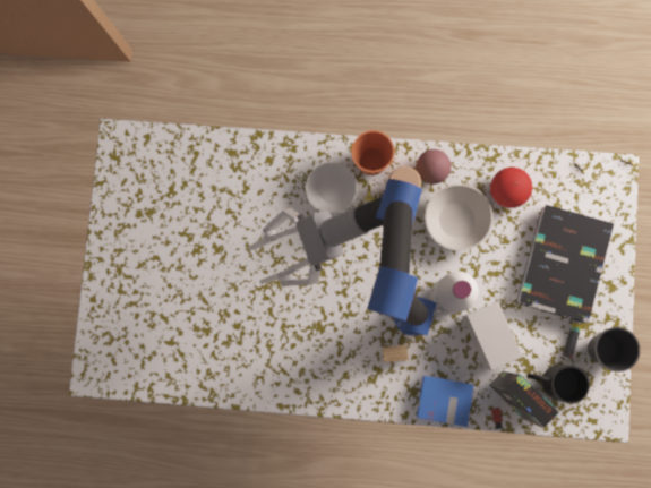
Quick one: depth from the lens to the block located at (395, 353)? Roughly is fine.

The block located at (395, 353) sits about 1.5 m away.

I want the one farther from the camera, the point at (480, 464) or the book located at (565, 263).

The point at (480, 464), by depth.

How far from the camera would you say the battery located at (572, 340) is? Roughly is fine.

About 1.5 m.

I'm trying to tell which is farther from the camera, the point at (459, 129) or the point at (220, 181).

The point at (459, 129) is the farther one.

